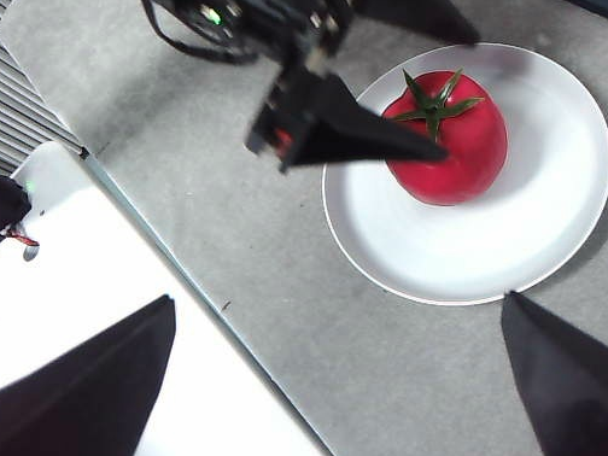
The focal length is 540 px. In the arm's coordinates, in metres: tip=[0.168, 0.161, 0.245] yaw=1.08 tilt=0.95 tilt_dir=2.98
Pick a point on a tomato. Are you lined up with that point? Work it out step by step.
Tomato: pixel (443, 105)
Spot straight below the gripper: (504, 414)
Offset right in the image ≈ -0.001 m
Offset up in the image ≈ 0.161 m
Image right, in the arm's axes = (cos(yaw), sin(yaw)) = (cos(1.08), sin(1.08)) = (0.471, 0.882)
Image up, in the arm's axes = (-sin(yaw), cos(yaw)) = (-0.882, 0.471)
Move = offset right × image right + offset up × image up = -0.001 × (0.471, 0.882) + 0.161 × (-0.882, 0.471) = (-0.142, 0.075) m
Goal = tip + move = (0.168, 0.161) + (-0.142, 0.075) = (0.026, 0.236) m
Distance to move = √((-0.142)² + 0.075²) = 0.161 m
Lined up (within 0.02 m)? 0.161 ≥ 0.02, so no
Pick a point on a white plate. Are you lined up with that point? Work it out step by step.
White plate: pixel (489, 246)
Spot straight below the gripper: (504, 414)
Offset right in the image ≈ 0.006 m (as if seen from straight overhead; perspective puts the point's pixel left of the landing spot)
Offset up in the image ≈ 0.095 m
Image right, in the arm's axes = (cos(yaw), sin(yaw)) = (cos(1.08), sin(1.08)) = (0.471, 0.882)
Image up, in the arm's axes = (-sin(yaw), cos(yaw)) = (-0.882, 0.471)
Move = offset right × image right + offset up × image up = 0.006 × (0.471, 0.882) + 0.095 × (-0.882, 0.471) = (-0.081, 0.050) m
Goal = tip + move = (0.168, 0.161) + (-0.081, 0.050) = (0.087, 0.211) m
Distance to move = √((-0.081)² + 0.050²) = 0.095 m
Lined up (within 0.02 m)? 0.095 ≥ 0.02, so no
